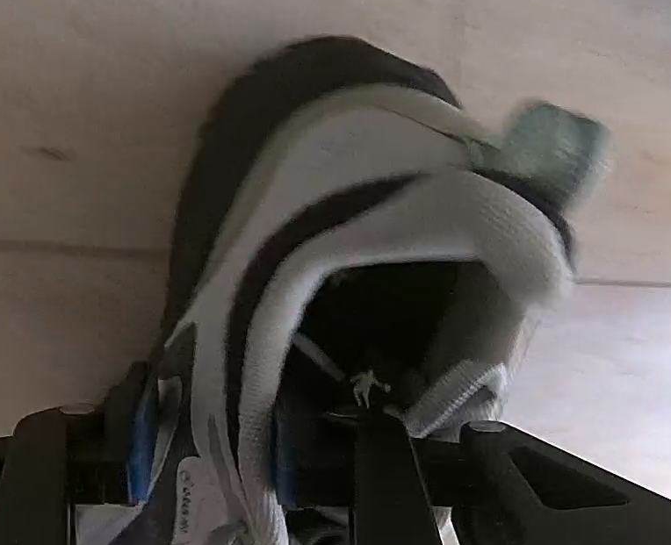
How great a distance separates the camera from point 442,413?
119 mm

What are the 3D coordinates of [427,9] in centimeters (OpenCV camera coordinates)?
(3.5, -9.0, 21.4)

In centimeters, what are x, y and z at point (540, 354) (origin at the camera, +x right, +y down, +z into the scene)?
(9.4, 3.7, 28.5)

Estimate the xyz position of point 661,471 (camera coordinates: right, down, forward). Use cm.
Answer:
(20.3, 12.1, 35.1)

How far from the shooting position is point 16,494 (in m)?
0.074

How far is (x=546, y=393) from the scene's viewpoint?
0.970 ft

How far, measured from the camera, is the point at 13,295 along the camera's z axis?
0.217 meters

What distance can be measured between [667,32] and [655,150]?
52 millimetres

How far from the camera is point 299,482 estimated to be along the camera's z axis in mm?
102

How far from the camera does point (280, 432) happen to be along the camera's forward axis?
11.0cm

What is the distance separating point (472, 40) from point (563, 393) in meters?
0.170

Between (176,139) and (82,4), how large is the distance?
5.5cm

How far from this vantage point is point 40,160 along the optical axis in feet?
0.662

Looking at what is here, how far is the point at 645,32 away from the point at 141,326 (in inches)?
9.25

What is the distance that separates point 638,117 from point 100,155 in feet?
0.708

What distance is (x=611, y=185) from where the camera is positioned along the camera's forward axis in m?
0.262

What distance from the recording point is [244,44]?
20.5 cm

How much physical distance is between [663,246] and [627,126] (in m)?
0.065
